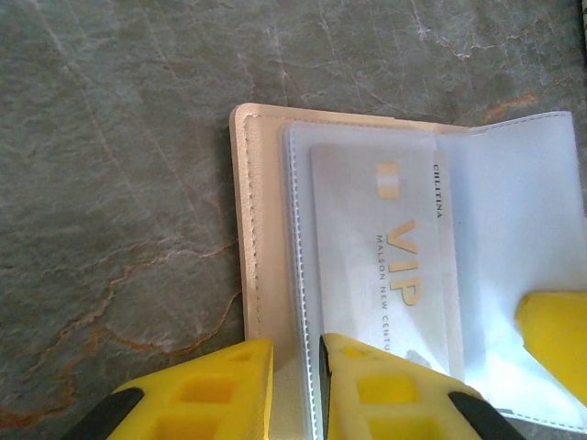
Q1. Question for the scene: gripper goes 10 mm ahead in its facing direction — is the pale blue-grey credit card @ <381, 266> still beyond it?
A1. Yes

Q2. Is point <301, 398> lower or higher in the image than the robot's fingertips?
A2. Lower

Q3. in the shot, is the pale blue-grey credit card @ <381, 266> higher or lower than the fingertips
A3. Higher

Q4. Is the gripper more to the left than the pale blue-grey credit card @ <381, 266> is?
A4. Yes

